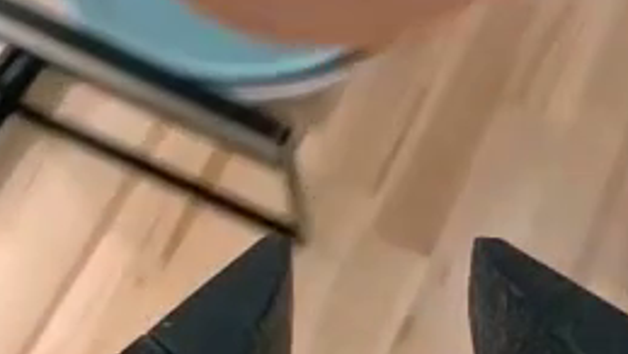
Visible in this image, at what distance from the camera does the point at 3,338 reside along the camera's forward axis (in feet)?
1.47

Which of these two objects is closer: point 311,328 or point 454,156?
point 311,328

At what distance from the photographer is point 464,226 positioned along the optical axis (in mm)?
471

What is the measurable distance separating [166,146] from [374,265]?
149 millimetres

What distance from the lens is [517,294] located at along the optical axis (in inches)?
3.40

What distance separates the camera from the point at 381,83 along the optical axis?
19.97 inches

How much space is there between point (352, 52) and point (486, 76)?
215mm

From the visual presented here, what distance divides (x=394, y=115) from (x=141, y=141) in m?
0.16

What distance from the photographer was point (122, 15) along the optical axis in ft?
1.09

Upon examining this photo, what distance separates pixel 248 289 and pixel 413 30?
0.787 feet

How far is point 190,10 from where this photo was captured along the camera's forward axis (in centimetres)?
34.0

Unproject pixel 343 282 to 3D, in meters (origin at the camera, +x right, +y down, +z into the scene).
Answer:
(0.017, 0.061, 0.459)

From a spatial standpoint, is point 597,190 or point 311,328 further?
point 597,190

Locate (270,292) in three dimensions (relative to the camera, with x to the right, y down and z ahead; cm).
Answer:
(-0.5, 1.2, 8.7)

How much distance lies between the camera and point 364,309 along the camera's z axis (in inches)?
17.84

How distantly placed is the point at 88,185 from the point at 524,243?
26.6 cm

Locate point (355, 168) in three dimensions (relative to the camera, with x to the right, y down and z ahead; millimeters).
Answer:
(25, -6, 485)

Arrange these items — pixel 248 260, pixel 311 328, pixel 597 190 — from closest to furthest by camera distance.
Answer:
pixel 248 260
pixel 311 328
pixel 597 190

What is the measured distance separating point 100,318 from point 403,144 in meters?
0.21

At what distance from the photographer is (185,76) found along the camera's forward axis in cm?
30.6

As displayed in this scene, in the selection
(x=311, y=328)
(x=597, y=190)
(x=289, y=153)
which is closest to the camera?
(x=289, y=153)

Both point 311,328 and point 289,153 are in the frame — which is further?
point 311,328

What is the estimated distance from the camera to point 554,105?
1.643ft
